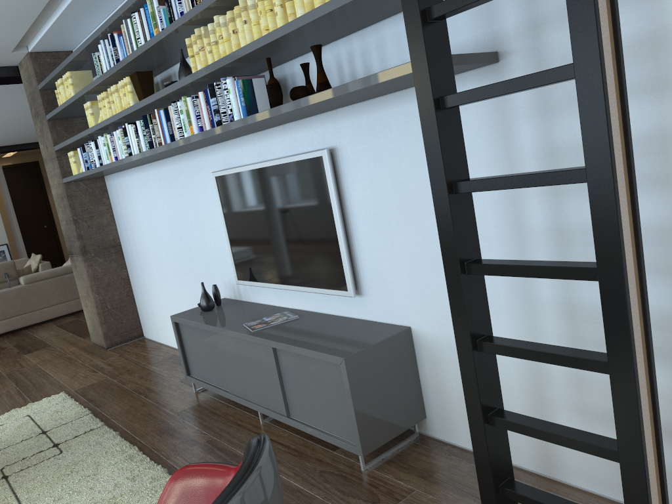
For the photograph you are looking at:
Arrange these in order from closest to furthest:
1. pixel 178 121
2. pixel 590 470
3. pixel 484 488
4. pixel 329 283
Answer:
pixel 484 488 → pixel 590 470 → pixel 329 283 → pixel 178 121

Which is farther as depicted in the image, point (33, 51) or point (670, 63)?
point (33, 51)

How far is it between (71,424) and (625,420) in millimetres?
3726

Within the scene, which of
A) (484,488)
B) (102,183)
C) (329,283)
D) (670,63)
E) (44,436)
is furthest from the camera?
(102,183)

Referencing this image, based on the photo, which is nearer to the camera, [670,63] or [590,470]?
[670,63]

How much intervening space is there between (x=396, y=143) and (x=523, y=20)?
2.64 feet

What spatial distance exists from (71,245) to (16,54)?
1.89m

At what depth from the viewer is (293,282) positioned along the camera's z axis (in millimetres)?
3579

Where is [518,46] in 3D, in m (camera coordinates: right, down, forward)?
(0.67, -0.75, 2.12)

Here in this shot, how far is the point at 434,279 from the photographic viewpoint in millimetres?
2735

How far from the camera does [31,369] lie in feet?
19.1

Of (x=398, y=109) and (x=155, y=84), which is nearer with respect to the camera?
(x=398, y=109)

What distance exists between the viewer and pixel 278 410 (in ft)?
10.9

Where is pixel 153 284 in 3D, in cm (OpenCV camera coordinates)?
(-176, 31, 562)

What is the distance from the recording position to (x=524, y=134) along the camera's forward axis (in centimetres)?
219

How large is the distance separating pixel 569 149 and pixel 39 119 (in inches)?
213

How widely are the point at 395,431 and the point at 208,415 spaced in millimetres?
1511

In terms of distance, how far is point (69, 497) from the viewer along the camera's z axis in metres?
3.08

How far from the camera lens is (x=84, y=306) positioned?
20.4 feet

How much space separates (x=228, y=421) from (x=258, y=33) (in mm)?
2331

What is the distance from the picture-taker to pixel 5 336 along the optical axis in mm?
7636

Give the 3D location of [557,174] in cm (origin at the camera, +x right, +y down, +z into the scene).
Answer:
(60, -21, 158)

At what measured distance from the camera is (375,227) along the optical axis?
2968 millimetres
